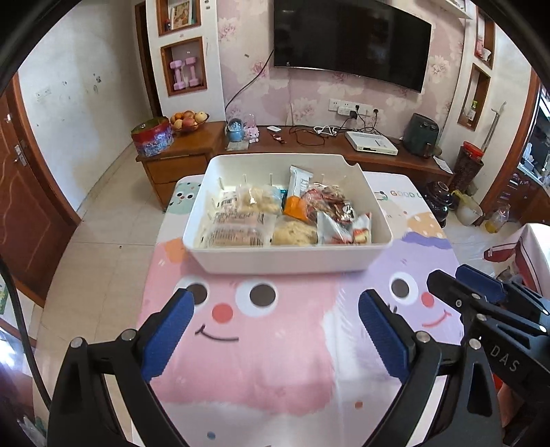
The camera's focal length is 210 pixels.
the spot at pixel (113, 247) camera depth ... 119 cm
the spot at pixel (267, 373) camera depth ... 25 cm
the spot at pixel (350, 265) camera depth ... 32 cm
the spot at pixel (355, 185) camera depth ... 42 cm
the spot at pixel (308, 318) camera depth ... 30 cm
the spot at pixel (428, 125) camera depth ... 106 cm
